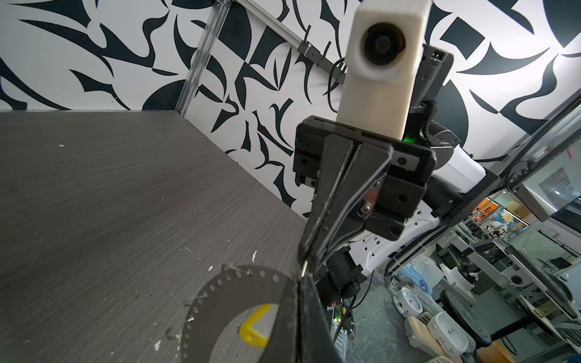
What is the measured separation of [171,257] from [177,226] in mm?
73

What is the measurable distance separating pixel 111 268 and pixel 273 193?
1.843 feet

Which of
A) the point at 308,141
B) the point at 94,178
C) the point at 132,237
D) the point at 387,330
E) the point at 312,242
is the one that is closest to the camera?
the point at 312,242

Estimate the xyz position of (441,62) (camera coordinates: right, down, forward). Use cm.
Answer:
(12.1, -8.8, 17.1)

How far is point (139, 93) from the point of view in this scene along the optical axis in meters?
0.653

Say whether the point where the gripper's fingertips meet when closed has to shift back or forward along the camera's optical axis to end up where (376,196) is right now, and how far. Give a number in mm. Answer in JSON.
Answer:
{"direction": "forward", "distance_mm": 47}

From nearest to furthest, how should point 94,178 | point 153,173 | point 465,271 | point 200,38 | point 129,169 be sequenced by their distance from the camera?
1. point 94,178
2. point 129,169
3. point 153,173
4. point 200,38
5. point 465,271

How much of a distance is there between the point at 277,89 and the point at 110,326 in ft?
2.256

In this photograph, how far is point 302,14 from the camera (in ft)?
2.147

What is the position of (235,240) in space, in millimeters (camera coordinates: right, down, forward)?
(-154, 156, 503)

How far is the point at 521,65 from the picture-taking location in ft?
1.801

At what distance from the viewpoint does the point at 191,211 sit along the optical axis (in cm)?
48.6

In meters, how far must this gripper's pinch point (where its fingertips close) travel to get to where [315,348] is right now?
0.037

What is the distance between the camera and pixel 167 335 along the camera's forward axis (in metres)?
0.301

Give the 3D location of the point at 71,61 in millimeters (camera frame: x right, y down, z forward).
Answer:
(-528, -242, 471)

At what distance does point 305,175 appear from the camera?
17.8 centimetres

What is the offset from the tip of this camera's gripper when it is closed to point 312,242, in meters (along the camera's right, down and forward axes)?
(0.008, -0.019, 0.007)

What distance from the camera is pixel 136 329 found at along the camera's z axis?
0.285 m

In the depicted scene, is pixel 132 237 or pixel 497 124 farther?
pixel 497 124

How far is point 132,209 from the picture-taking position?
1.337 ft

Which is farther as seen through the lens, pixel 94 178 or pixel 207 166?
pixel 207 166

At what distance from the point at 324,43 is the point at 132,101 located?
64.4 centimetres

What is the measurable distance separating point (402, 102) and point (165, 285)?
0.425 metres

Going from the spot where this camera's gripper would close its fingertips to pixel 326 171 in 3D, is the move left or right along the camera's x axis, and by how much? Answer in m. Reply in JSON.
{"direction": "right", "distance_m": 0.018}

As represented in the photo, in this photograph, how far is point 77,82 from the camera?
0.503 meters

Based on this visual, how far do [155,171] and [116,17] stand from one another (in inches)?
14.26
